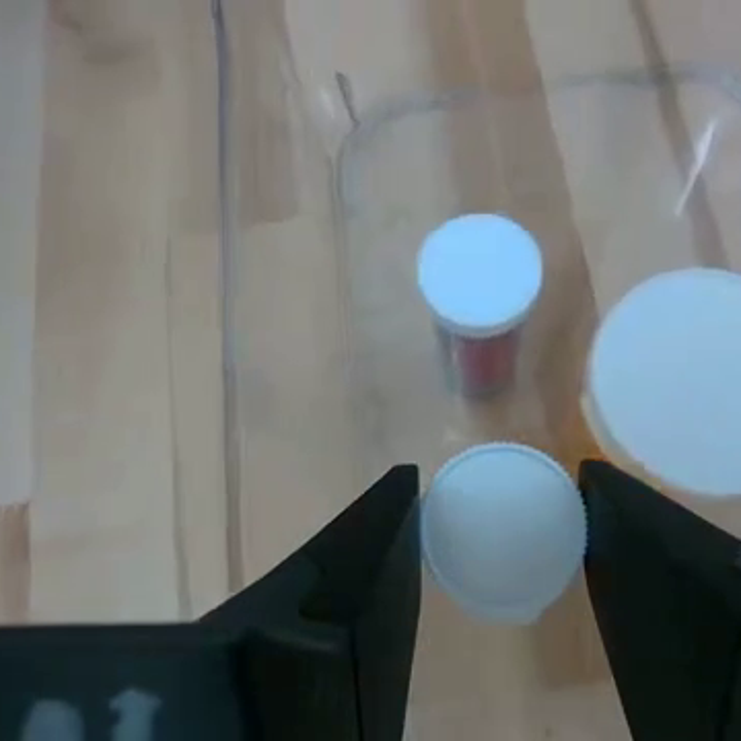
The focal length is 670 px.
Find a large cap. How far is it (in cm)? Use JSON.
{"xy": [709, 381], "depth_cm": 12.0}
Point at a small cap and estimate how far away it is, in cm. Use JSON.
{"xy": [480, 272], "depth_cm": 13.7}
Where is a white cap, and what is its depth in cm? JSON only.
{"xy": [501, 530], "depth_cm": 9.5}
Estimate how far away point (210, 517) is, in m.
0.191
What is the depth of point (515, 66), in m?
0.229
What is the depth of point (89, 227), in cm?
22.0
